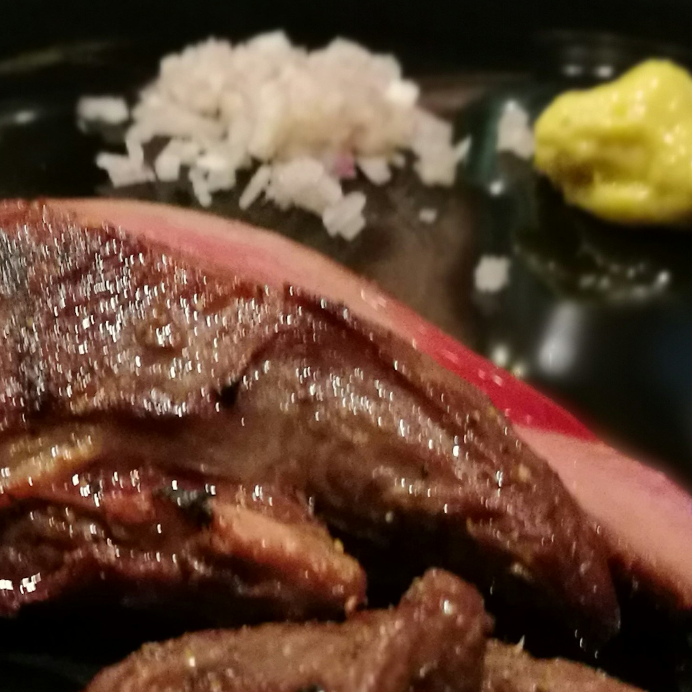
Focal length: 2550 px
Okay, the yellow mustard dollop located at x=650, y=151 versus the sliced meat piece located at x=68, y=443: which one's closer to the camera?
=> sliced meat piece
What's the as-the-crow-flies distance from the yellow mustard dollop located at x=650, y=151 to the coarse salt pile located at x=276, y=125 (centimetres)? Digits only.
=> 5.3
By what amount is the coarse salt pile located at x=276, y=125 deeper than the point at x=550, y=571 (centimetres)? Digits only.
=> 6.8
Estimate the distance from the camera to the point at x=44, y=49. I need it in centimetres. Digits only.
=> 39.6
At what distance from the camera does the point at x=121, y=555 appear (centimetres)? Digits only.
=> 30.6
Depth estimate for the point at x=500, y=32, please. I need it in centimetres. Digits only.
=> 40.3
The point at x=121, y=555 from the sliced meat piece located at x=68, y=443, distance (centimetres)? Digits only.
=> 1.6
